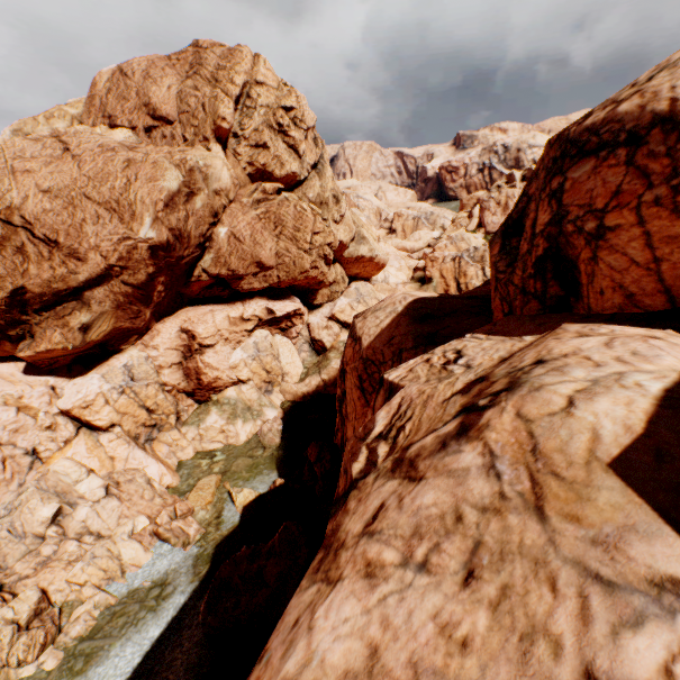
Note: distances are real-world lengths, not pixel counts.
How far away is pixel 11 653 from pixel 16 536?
804cm

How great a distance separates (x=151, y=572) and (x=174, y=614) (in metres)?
4.38

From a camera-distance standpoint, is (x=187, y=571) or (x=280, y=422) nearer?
(x=187, y=571)

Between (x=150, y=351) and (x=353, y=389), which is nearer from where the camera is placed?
(x=353, y=389)

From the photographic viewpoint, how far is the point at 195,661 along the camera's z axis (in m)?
15.7

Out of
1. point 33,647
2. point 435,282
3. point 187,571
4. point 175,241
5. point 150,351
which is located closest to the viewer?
point 33,647

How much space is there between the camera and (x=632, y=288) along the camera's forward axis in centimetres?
820

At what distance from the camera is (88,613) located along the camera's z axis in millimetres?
19034

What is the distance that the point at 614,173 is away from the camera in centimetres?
845

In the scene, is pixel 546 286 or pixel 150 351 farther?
pixel 150 351

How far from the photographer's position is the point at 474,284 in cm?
4476

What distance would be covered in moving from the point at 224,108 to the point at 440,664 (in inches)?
1530

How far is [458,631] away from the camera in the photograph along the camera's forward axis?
3876 mm

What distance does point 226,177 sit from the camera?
33269mm

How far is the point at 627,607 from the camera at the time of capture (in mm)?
3318

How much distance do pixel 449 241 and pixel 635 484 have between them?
55547 mm

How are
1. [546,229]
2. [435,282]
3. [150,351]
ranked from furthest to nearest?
1. [435,282]
2. [150,351]
3. [546,229]

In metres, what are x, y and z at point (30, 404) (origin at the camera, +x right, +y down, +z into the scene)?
(-21.74, 4.49, 25.75)

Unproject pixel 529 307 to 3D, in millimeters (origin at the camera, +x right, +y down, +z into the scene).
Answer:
(5989, -1032, 11222)

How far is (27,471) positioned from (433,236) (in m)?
60.6

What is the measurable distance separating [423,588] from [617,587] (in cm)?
202

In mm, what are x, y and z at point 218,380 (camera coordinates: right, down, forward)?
(-11262, 3741, 33653)

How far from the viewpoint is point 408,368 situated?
10734 mm
